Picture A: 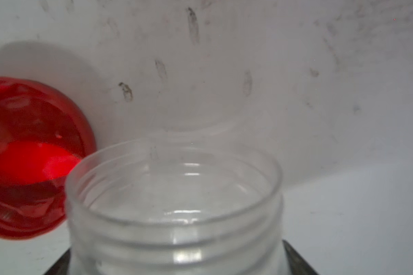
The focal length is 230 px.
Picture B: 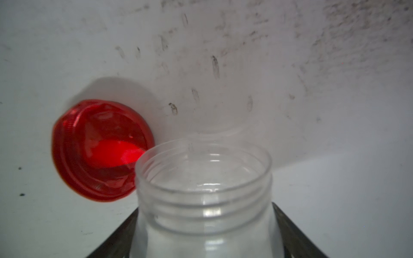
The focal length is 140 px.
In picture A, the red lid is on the left.
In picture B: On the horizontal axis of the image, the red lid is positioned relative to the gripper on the left.
